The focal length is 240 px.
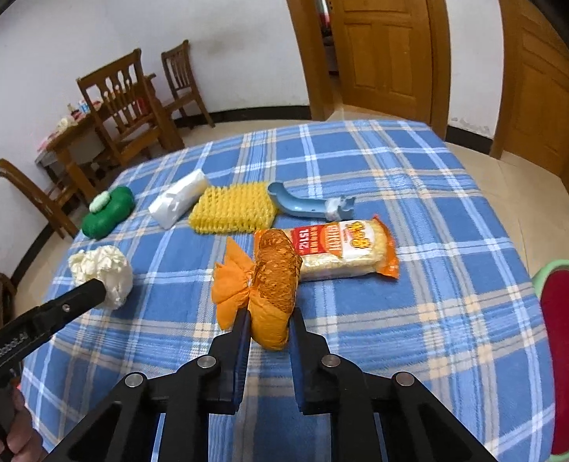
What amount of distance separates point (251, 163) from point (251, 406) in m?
0.257

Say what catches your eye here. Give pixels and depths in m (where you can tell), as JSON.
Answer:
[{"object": "snack packet", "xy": [349, 250], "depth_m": 0.149}, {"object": "white plastic wad", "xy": [179, 205], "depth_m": 0.233}, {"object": "orange crumpled bag", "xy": [274, 287], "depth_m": 0.114}, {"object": "red stool", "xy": [565, 361]}, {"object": "blue plaid tablecloth", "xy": [413, 306], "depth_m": 0.134}, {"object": "yellow ridged sponge", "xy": [233, 209], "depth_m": 0.206}]

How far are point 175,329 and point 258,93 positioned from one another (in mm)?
1966

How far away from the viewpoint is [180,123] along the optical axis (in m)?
2.216

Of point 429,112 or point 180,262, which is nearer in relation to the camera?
point 180,262

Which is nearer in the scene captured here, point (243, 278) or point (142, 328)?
point (243, 278)

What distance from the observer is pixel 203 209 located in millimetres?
214

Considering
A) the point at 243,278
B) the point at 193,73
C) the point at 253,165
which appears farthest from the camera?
the point at 193,73

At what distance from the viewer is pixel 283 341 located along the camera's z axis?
0.110m

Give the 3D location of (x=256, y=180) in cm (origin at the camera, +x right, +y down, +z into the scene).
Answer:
(-3.0, -5.6, 26.1)

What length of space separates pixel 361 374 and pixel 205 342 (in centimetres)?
11.5

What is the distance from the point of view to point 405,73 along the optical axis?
1288 mm

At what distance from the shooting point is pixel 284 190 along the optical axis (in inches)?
8.05

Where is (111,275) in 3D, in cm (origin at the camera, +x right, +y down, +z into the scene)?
(-12.6, 3.0, 14.2)

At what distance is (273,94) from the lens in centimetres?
167.6

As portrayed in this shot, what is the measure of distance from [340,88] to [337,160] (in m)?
1.932

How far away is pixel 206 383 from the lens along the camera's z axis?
0.212 ft

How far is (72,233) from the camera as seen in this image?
1.256 metres
